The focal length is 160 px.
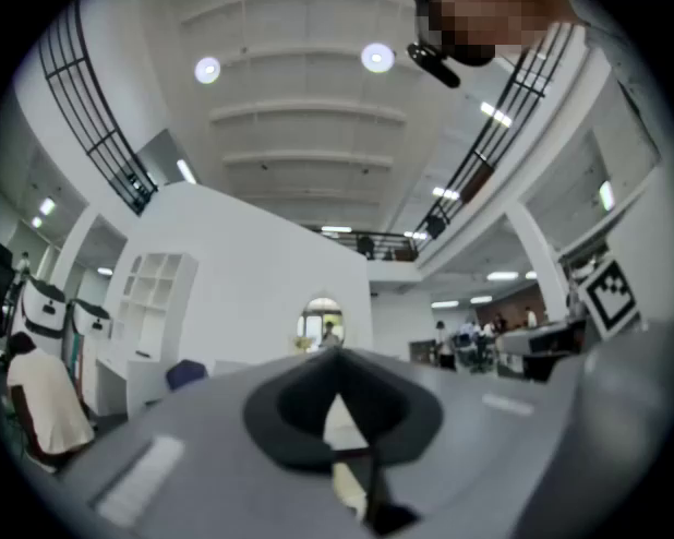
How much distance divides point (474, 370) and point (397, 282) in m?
3.99

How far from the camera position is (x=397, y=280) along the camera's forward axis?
343.5 cm

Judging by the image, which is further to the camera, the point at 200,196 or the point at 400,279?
the point at 400,279

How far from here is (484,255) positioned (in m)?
3.10

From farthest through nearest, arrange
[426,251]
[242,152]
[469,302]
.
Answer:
[469,302]
[242,152]
[426,251]

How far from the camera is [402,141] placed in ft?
12.84

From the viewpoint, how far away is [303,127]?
357.3 cm

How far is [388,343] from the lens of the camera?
3987 millimetres

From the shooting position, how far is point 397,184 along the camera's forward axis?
15.354ft

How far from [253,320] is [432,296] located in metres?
5.41

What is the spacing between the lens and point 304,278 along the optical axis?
5.399 ft

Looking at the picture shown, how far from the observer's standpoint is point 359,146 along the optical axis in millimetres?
4165

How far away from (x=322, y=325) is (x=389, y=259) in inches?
115.16

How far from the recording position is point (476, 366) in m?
3.69

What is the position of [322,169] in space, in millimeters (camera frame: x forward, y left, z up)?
(4722, 465, 3165)

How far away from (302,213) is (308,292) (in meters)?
5.33

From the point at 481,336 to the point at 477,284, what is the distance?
1.70 meters

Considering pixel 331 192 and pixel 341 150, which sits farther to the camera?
pixel 331 192

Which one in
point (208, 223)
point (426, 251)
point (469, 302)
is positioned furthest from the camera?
point (469, 302)

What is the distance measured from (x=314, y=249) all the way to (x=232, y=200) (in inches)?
59.93

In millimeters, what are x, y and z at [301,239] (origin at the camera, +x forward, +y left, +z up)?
(1860, 410, 348)

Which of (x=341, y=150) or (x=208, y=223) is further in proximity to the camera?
(x=341, y=150)

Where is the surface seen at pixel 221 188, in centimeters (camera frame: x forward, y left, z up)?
(440.6, 376.0, 265.9)
